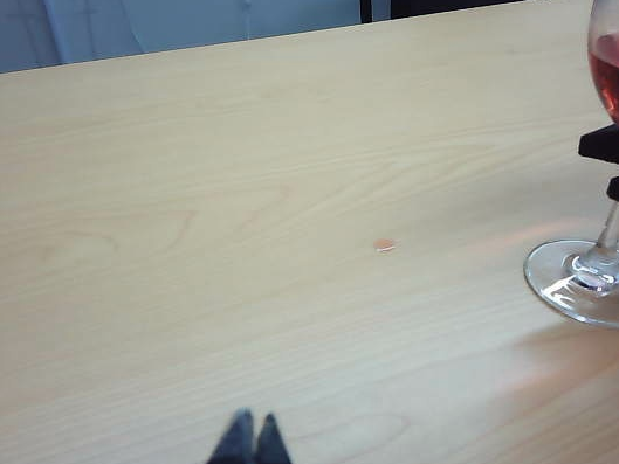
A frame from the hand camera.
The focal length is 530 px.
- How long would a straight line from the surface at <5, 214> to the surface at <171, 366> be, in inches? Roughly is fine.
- Roughly 8in
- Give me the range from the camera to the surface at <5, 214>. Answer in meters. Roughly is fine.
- Roughly 0.38m
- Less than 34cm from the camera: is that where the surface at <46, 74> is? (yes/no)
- No
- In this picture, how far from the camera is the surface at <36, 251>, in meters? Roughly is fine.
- Roughly 0.35m
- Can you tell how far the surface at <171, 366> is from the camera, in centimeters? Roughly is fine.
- Roughly 27cm
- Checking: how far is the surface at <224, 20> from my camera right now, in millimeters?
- Roughly 1879mm
